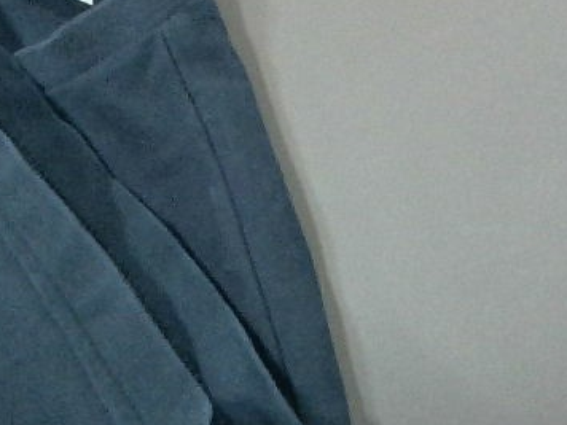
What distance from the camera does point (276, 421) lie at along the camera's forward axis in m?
0.17

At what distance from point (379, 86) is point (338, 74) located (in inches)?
0.45

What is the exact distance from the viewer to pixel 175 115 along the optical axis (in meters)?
0.19

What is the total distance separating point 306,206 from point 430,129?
0.04m

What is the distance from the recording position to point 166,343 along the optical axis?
173 mm

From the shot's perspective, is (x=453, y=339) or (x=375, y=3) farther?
(x=375, y=3)

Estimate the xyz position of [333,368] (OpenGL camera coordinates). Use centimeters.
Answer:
(1.1, -3.5, -16.7)

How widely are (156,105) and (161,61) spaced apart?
0.01 metres

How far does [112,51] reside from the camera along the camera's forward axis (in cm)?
19.6

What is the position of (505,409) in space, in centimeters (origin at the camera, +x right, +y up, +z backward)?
(4.6, -4.1, -16.0)

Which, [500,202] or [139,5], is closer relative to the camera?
[500,202]

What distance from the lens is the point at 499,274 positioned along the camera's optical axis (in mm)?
167

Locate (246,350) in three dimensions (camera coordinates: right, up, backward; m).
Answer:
(-0.009, -0.032, -0.171)

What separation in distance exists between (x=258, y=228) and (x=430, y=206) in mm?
40

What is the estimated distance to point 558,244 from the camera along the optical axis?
0.17m

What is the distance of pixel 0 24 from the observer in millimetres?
219

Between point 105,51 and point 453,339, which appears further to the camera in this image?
point 105,51

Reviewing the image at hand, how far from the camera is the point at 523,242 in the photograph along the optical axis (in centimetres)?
16.7

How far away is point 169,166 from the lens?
0.619 feet

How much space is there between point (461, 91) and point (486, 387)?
6.8cm

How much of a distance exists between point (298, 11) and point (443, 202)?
65 millimetres
